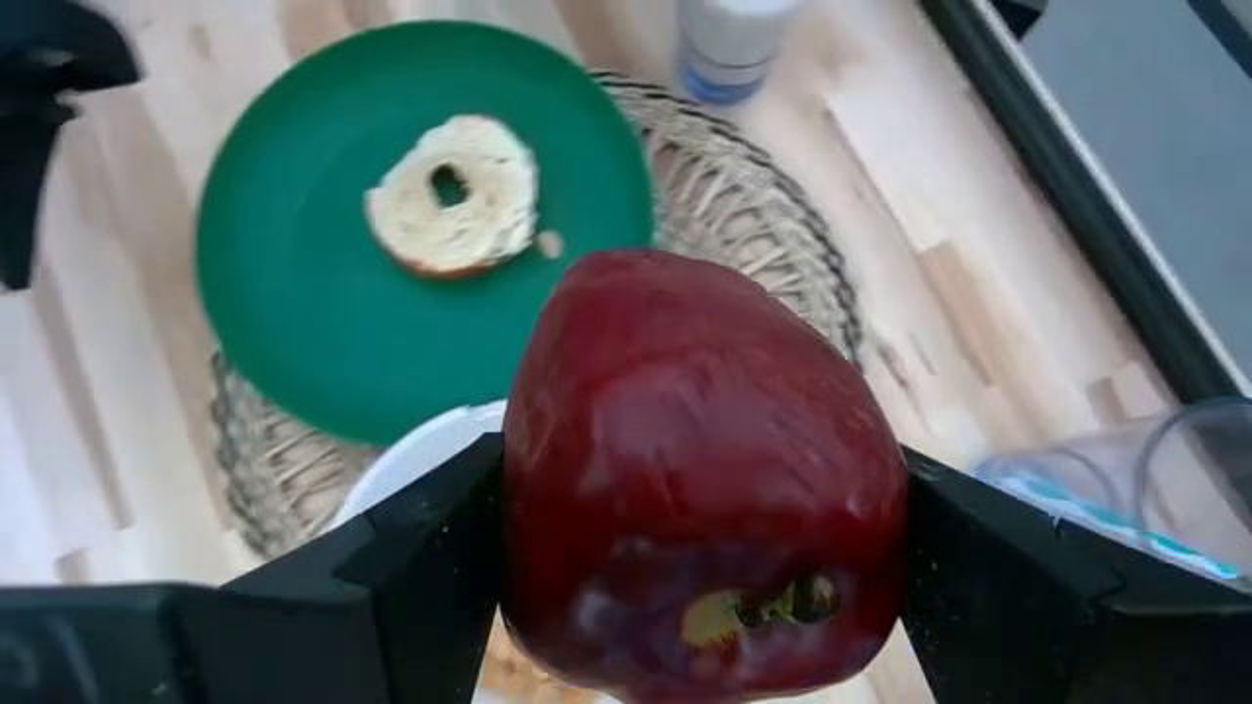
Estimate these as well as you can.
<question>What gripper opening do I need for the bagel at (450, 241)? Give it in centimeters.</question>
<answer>approximately 9.9 centimeters</answer>
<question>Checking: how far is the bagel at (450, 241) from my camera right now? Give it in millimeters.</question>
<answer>approximately 349 millimeters</answer>
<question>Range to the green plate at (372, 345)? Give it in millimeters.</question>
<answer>approximately 362 millimeters</answer>
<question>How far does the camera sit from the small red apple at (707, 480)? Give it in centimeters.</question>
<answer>approximately 7.2 centimeters</answer>
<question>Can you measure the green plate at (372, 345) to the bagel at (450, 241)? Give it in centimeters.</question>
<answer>approximately 7.6 centimeters</answer>
